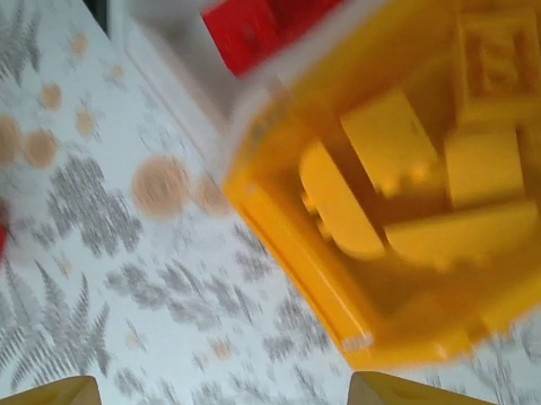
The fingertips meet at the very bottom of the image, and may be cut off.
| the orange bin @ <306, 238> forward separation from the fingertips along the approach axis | 12.3 cm |
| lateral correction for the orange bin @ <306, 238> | right |
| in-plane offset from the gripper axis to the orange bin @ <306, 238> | right by 4.3 cm, down by 2.5 cm |
